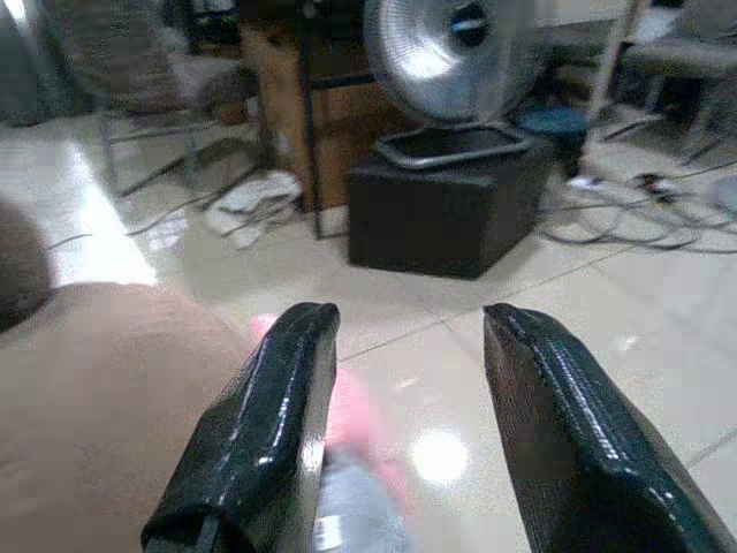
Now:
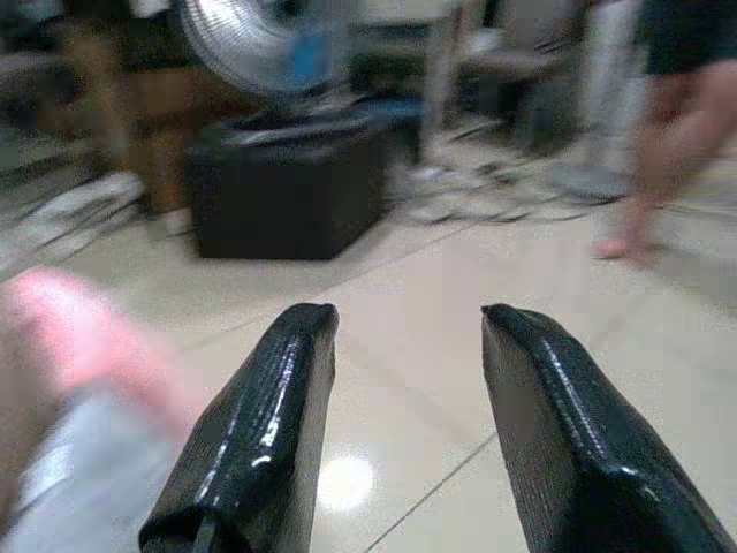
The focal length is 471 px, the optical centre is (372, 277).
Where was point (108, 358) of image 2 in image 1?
[339, 418]
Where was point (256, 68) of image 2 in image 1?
[431, 94]
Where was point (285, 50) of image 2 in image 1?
[460, 75]
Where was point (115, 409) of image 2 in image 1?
[357, 477]
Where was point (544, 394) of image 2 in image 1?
on the gripper
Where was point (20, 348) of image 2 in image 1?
hidden
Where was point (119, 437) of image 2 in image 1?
[366, 506]
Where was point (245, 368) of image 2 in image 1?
on the gripper
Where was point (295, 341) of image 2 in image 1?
on the gripper
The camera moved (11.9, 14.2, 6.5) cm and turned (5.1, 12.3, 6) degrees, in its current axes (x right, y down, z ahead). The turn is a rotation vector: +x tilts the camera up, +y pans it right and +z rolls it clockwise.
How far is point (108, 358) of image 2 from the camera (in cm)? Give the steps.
In image 1: (339, 418)
Lens distortion: small
Without the rotation = (339, 418) rotated by (-5.1, -12.3, -6) degrees = (250, 480)
Disparity in x = 250 - 108 = 142 px
Pixels from centre = 250 - 372 = -122 px
Depth = (focal length × move right - pixels from centre × move ahead) / disparity = (471 × 11.9 - (-122) × 6.5) / 142 = (5604.9 - (-793)) / 142 = 6397.9 / 142 = 45.1 cm
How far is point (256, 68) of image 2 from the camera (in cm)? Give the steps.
In image 1: (431, 94)
Lens distortion: small
Without the rotation = (431, 94) rotated by (-5.1, -12.3, -6) degrees = (313, 141)
Disparity in y = 141 - 68 = 73 px
Pixels from centre = 141 - 277 = -136 px
Depth = (focal length × move down - pixels from centre × move ahead) / disparity = (471 × 14.2 - (-136) × 6.5) / 73 = (6688.2 - (-884)) / 73 = 7572.2 / 73 = 103.7 cm
